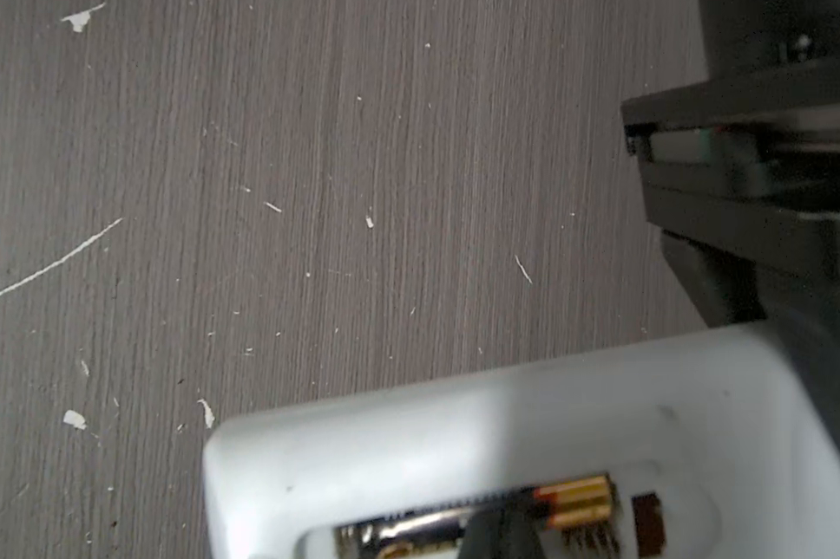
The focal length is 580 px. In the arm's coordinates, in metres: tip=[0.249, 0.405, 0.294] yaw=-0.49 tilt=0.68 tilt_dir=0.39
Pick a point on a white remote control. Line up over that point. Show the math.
White remote control: at (429, 438)
Spot straight below the gripper: (275, 317)
Error right in the image ≈ -0.009 m, ignoring height (the point only appears right of the landing spot because of the viewpoint)
Error up in the image ≈ 0.015 m, ignoring height (the point only appears below the landing spot because of the viewpoint)
Image right, in the arm's axes = (cos(yaw), sin(yaw)) = (cos(-0.49), sin(-0.49)) = (0.882, -0.471)
Image up, in the arm's axes = (-sin(yaw), cos(yaw)) = (0.471, 0.882)
Move = error right × image right + error up × image up = -0.009 × (0.882, -0.471) + 0.015 × (0.471, 0.882) = (-0.001, 0.017) m
Target = tip + move = (0.249, 0.405) + (-0.001, 0.017) = (0.248, 0.422) m
Length of the move = √((-0.001)² + 0.017²) = 0.017 m
Lined up before moving (within 0.02 m)? 0.017 < 0.02, so yes
